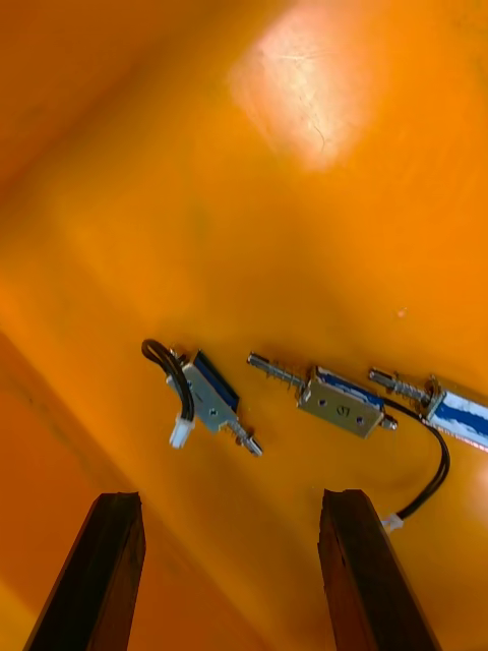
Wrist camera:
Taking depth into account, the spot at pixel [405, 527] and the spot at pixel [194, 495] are 9.7 centimetres apart.
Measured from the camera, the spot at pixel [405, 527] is 17.8 centimetres away.
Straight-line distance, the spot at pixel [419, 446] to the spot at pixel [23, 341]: 17.4 centimetres.
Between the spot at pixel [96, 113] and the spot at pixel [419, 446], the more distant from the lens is the spot at pixel [419, 446].
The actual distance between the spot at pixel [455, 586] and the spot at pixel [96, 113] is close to 25.4 centimetres.
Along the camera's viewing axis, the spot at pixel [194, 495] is 18.8 centimetres out.
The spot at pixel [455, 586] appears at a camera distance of 18.6 centimetres.
